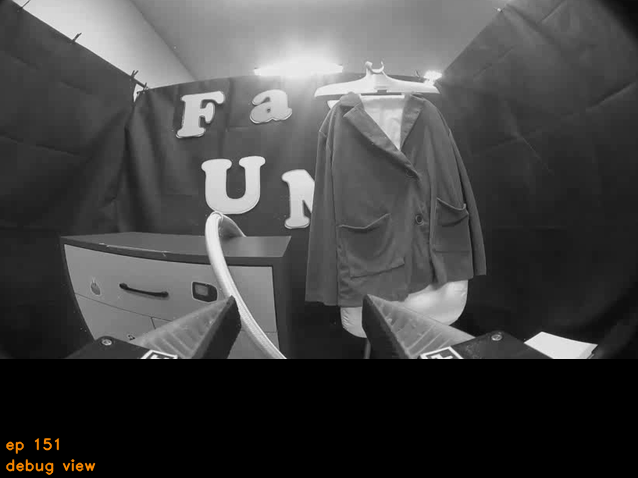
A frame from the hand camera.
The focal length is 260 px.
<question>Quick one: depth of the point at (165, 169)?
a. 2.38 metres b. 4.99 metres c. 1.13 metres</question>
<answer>c.</answer>
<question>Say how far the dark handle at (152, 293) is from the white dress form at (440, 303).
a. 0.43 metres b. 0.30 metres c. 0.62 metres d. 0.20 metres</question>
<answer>c.</answer>
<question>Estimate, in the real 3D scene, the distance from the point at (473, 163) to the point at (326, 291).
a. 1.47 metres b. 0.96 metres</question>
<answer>b.</answer>
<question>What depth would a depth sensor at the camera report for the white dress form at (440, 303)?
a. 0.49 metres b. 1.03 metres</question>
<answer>a.</answer>
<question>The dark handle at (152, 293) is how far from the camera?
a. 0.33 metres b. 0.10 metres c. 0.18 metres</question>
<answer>a.</answer>
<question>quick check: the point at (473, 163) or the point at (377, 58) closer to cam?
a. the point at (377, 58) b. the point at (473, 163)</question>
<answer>b.</answer>
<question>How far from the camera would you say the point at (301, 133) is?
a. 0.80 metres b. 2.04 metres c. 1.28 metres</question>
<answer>c.</answer>
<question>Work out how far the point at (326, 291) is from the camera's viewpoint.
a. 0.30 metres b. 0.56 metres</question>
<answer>b.</answer>
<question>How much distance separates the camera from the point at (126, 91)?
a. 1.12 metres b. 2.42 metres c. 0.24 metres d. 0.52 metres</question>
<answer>a.</answer>
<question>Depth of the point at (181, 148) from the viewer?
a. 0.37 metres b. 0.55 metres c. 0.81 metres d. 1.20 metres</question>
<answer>d.</answer>
